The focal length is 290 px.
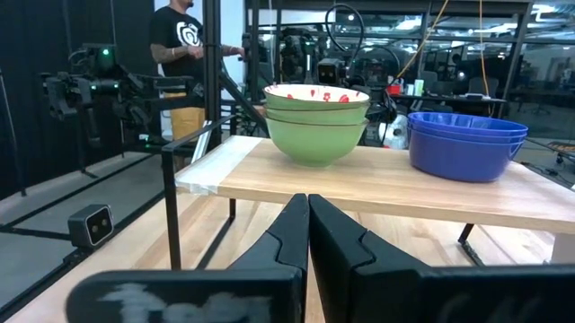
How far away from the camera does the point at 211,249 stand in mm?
416

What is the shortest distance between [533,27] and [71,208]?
434.7 cm

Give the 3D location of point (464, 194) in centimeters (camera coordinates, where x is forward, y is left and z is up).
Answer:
(28.3, -17.2, -3.1)

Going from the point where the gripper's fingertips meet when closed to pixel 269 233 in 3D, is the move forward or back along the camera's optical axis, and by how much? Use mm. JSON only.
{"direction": "back", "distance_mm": 34}

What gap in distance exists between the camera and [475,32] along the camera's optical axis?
9.994ft

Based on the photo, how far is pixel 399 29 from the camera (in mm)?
3106

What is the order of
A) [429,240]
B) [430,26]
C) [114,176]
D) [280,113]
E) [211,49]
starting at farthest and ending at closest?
[430,26]
[114,176]
[211,49]
[429,240]
[280,113]

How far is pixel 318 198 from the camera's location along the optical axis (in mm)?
103

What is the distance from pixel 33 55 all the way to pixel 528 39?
428.9 cm

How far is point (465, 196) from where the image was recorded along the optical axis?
0.907ft

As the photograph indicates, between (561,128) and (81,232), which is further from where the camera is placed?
(561,128)

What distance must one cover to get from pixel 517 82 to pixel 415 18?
1.306 metres

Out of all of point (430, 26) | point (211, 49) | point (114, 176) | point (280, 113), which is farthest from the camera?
point (430, 26)

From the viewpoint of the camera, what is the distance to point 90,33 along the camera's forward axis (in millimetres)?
2039

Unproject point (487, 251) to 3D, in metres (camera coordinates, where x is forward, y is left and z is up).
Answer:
(0.438, -0.303, -0.136)

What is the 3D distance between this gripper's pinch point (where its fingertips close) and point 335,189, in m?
0.173

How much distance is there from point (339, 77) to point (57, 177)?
7.060 ft

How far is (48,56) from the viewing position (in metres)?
1.806

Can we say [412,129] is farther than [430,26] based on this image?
No

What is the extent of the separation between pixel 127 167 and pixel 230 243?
2.125 metres

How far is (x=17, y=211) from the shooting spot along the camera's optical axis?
5.256ft

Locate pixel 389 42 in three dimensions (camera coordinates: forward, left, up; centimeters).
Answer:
(315.0, -110.9, 129.9)

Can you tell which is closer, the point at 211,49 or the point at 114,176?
the point at 211,49

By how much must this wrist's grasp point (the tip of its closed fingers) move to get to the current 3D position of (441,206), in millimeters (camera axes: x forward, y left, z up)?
(145, -125, -20)

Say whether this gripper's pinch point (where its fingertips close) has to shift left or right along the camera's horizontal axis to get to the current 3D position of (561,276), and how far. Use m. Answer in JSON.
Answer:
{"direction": "right", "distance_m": 0.024}

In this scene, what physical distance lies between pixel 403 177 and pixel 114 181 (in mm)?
2170

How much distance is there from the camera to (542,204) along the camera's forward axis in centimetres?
26.9
